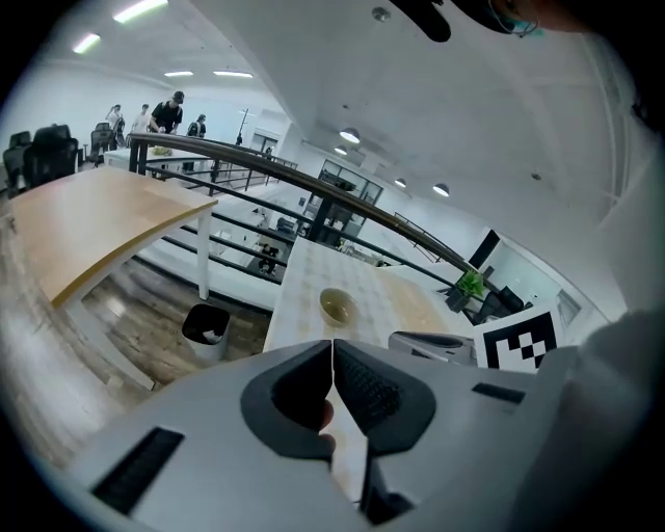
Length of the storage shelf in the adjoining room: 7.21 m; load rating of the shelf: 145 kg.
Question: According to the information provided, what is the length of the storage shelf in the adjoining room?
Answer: The storage shelf is stated to be 7.21 m long.

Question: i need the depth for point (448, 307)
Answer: Looks like 863 millimetres.

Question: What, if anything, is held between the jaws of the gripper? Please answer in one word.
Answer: Nothing

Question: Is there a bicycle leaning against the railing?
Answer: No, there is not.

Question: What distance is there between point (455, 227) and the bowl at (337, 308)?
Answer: That's roughly 5858 millimetres.

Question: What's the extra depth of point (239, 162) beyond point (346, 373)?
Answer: I'd say 602 millimetres.

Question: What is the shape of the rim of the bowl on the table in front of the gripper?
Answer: Round

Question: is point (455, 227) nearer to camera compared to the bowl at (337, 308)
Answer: no

